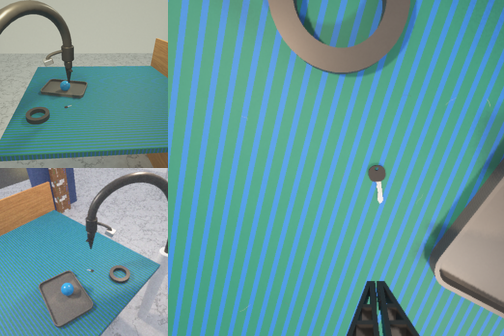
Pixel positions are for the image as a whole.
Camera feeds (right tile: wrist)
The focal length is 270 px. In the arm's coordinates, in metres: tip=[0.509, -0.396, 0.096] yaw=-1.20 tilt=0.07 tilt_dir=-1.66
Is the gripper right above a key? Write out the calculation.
Key: pixel (378, 179)
Where the gripper would land: (355, 184)
Offset right in the image ≈ 0.024 m
Offset up in the image ≈ 0.007 m
Image right, in the arm's axes = (cos(yaw), sin(yaw)) = (cos(-1.20), sin(-1.20)) = (0.362, -0.932)
Image up, in the arm's axes = (-sin(yaw), cos(yaw)) = (0.932, 0.362)
Move = offset right × image right + offset up × image up = 0.024 × (0.362, -0.932) + 0.007 × (0.932, 0.362) = (0.015, -0.020) m
New position = tip + move = (0.509, -0.396) + (0.015, -0.020) = (0.524, -0.416) m
Distance to move = √(0.015² + (-0.020)²) = 0.025 m
Lined up (within 0.02 m)? 0.025 ≥ 0.02, so no
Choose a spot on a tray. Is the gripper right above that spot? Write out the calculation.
Tray: pixel (499, 234)
Where the gripper would land: (355, 184)
Offset right in the image ≈ 0.171 m
Offset up in the image ≈ -0.067 m
Image right, in the arm's axes = (cos(yaw), sin(yaw)) = (cos(-1.20), sin(-1.20)) = (0.362, -0.932)
Image up, in the arm's axes = (-sin(yaw), cos(yaw)) = (0.932, 0.362)
Move = offset right × image right + offset up × image up = 0.171 × (0.362, -0.932) + (-0.067) × (0.932, 0.362) = (-0.001, -0.184) m
New position = tip + move = (0.509, -0.396) + (-0.001, -0.184) = (0.508, -0.580) m
Distance to move = √((-0.001)² + (-0.184)²) = 0.184 m
Lined up (within 0.02 m)? 0.184 ≥ 0.02, so no
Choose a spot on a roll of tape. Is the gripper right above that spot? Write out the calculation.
Roll of tape: pixel (340, 55)
Where the gripper would land: (355, 184)
Offset right in the image ≈ -0.015 m
Offset up in the image ≈ 0.125 m
Image right, in the arm's axes = (cos(yaw), sin(yaw)) = (cos(-1.20), sin(-1.20)) = (0.362, -0.932)
Image up, in the arm's axes = (-sin(yaw), cos(yaw)) = (0.932, 0.362)
Move = offset right × image right + offset up × image up = -0.015 × (0.362, -0.932) + 0.125 × (0.932, 0.362) = (0.111, 0.059) m
New position = tip + move = (0.509, -0.396) + (0.111, 0.059) = (0.620, -0.337) m
Distance to move = √(0.111² + 0.059²) = 0.126 m
Lined up (within 0.02 m)? 0.126 ≥ 0.02, so no
